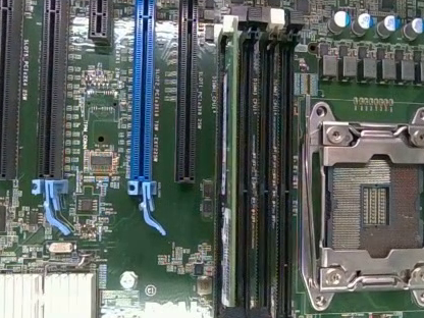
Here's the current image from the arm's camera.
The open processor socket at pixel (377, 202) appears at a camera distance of 20 cm.
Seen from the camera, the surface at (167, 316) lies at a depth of 19 cm.
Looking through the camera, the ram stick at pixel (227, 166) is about 19 cm away.
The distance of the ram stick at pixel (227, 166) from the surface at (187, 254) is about 5 cm.
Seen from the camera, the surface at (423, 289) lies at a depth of 20 cm.
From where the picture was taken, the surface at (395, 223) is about 20 cm away.
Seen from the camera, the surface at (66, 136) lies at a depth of 19 cm.
